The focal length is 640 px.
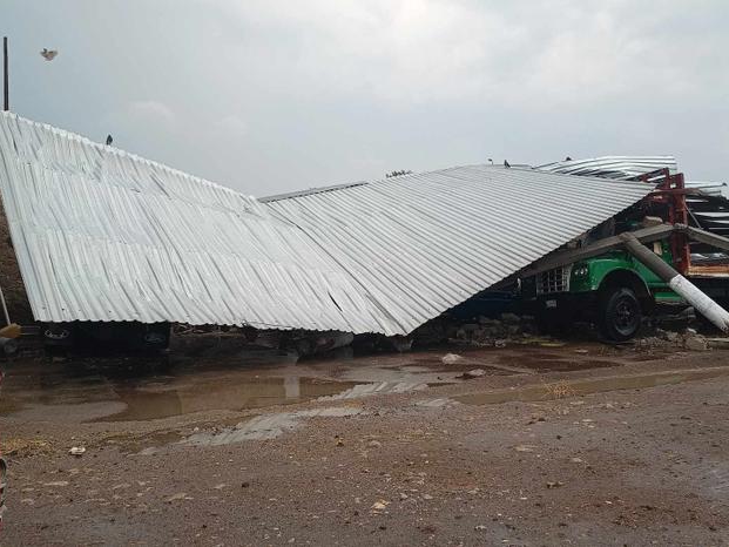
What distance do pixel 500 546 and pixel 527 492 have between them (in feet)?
2.63

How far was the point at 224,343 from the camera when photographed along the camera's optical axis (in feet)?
42.9

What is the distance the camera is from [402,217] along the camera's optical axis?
597 inches

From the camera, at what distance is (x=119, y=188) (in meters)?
11.1

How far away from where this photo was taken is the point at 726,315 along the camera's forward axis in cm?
1155

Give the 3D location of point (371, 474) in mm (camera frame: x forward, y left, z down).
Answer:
(4265, -48, 1342)

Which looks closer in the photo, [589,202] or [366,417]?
[366,417]

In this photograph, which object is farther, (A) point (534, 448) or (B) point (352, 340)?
(B) point (352, 340)

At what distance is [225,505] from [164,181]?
10071 mm

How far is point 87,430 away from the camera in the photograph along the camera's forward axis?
5.87m

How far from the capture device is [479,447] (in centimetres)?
488

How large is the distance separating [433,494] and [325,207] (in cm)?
1210

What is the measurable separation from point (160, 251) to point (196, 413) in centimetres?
392

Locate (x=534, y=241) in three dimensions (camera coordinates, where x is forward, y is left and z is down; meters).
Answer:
(13.26, -3.54, -0.67)

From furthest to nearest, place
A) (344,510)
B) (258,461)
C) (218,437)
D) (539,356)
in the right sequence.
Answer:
(539,356)
(218,437)
(258,461)
(344,510)

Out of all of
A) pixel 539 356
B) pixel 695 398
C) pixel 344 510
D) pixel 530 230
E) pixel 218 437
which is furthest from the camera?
pixel 530 230

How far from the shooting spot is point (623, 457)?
4.62m

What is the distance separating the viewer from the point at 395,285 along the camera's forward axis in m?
12.0

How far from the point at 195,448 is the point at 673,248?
1302cm

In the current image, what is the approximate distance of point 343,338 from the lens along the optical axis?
1110 cm

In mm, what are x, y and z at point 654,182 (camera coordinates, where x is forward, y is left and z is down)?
(16189, -7364, -2309)

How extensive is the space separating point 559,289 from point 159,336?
8008 mm
